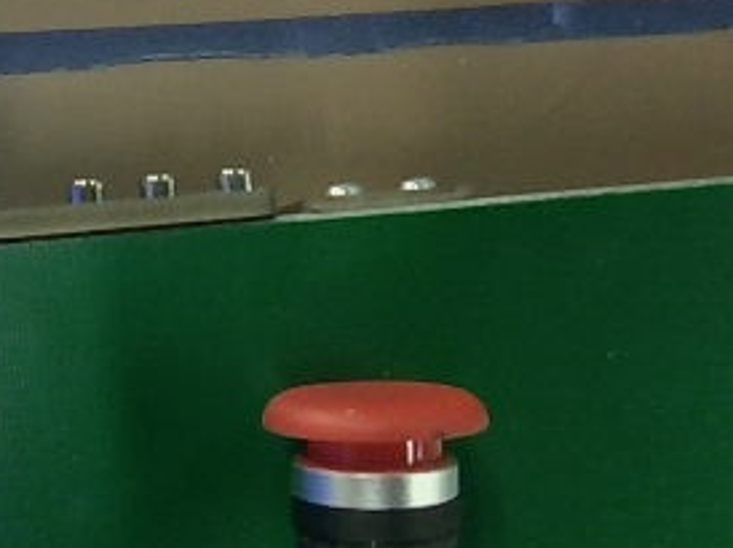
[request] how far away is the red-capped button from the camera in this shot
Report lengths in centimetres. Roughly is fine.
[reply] 21 cm.
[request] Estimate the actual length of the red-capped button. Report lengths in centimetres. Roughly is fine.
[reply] 4 cm.
